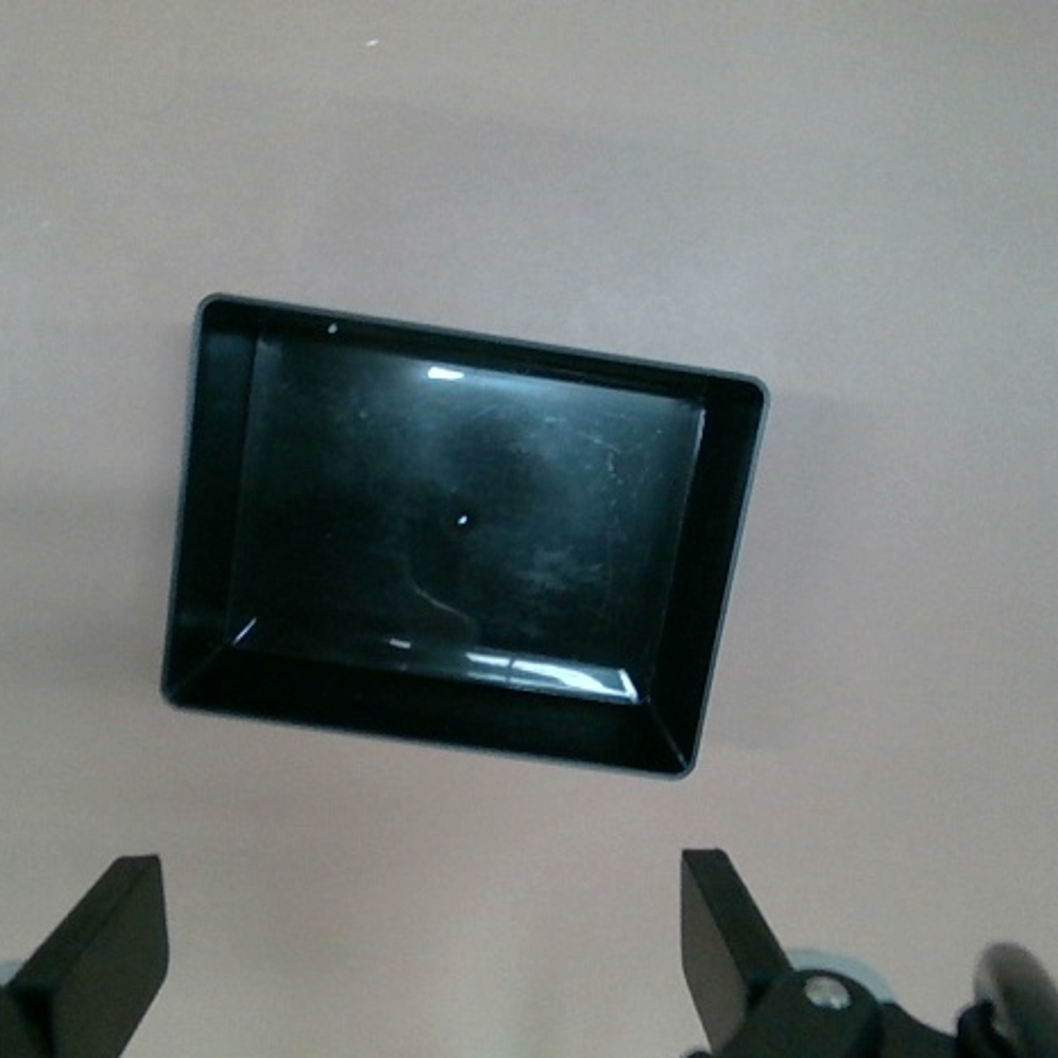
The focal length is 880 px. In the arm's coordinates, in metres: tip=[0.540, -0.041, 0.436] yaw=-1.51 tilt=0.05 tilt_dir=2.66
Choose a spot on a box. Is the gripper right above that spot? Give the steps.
Box: at (726, 567)
Spot straight below the gripper: (475, 531)
Gap right in the picture ~ 0.152 m
Gap up in the picture ~ -0.011 m
Picture right, in the arm's axes = (cos(yaw), sin(yaw)) = (cos(-1.51), sin(-1.51)) = (0.061, -0.998)
Picture up, in the arm's axes = (-sin(yaw), cos(yaw)) = (0.998, 0.061)
Move = gap right * picture right + gap up * picture up = 0.152 * (0.061, -0.998) + (-0.011) * (0.998, 0.061) = (-0.002, -0.152) m
Target = tip + move = (0.540, -0.041) + (-0.002, -0.152) = (0.538, -0.193) m
Length of the move = sqrt((-0.002)**2 + (-0.152)**2) = 0.152 m
Lined up (within 0.02 m)? 0.152 >= 0.02, so no
